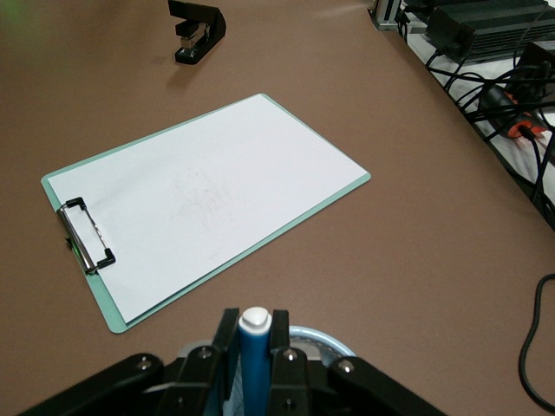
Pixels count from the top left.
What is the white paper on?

A green clipboard

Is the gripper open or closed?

Closed around a blue object

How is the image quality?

The clipboard and paper are clear and evenly lit, with only soft shadows on the table.

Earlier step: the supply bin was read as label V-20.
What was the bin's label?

V-20

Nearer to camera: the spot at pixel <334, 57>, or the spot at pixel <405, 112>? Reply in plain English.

That's the spot at pixel <405, 112>.

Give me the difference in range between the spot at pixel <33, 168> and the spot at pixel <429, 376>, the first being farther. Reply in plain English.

About 12.7cm.

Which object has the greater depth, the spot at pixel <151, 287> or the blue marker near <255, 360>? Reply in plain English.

the spot at pixel <151, 287>

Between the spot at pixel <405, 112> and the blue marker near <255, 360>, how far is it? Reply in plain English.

Somewhere around 45.1cm.

